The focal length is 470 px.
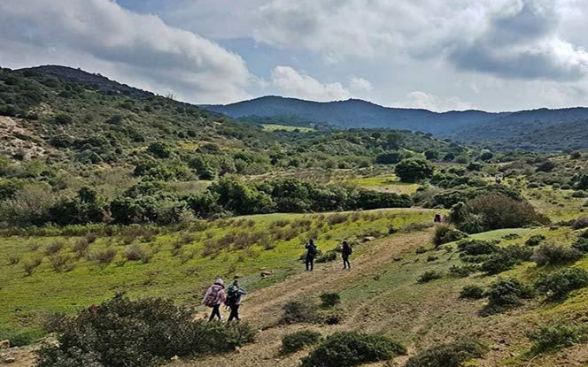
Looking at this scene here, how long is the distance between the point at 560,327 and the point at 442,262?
1258 centimetres

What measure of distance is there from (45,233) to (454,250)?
99.3 feet

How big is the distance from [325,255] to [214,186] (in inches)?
1106

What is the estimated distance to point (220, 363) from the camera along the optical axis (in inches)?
479

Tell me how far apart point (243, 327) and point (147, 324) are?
2.74m

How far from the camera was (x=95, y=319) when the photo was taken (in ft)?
42.7

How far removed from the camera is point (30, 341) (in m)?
16.1

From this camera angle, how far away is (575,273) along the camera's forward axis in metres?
11.4

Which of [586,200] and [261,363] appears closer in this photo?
[261,363]

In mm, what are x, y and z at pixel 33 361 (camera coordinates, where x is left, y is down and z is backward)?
(7357, 5029, -13555)

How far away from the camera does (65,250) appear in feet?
98.5

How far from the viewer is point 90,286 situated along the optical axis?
22.4m

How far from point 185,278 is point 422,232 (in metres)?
17.8

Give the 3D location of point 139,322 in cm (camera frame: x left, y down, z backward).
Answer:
(427, 385, -1315)

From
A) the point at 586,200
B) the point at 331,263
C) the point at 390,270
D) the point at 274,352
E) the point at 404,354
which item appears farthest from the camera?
the point at 586,200

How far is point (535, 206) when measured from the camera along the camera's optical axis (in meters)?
42.5

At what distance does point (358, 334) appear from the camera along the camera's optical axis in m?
10.9

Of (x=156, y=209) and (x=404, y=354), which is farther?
(x=156, y=209)

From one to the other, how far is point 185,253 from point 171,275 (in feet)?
16.9

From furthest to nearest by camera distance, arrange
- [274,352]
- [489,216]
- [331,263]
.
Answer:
[489,216], [331,263], [274,352]

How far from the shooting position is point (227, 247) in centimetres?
3117

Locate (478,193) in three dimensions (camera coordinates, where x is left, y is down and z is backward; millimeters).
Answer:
(-18979, 1010, -47233)

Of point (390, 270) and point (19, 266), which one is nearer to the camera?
point (390, 270)
